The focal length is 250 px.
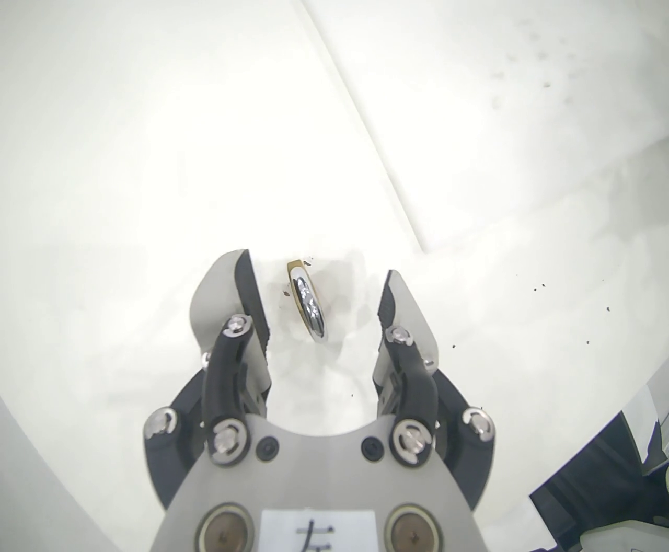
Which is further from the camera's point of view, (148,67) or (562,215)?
(562,215)

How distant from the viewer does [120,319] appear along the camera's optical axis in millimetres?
154

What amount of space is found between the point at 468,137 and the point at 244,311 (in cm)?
18.8

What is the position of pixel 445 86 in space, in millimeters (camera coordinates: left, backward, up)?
(-84, -168, 133)

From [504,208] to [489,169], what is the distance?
30mm

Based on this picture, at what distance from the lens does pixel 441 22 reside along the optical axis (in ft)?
0.545

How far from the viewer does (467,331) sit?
177 mm

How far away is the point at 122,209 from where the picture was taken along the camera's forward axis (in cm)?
15.2

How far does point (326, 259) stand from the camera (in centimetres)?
16.5

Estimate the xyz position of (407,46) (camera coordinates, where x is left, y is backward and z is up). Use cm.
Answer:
(-5.7, -16.5, 15.9)

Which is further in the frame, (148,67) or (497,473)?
(497,473)

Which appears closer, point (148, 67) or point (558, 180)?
point (148, 67)

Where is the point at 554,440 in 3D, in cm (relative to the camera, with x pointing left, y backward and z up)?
(-18.8, -18.9, -13.6)

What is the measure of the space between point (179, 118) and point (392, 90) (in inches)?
5.57

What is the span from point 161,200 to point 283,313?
0.105m

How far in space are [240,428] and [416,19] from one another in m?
0.258

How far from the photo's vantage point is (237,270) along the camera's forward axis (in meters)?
0.103

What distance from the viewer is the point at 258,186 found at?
159mm

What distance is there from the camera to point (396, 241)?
16.9cm

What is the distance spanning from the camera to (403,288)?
11.5 cm

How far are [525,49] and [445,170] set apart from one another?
0.123 meters
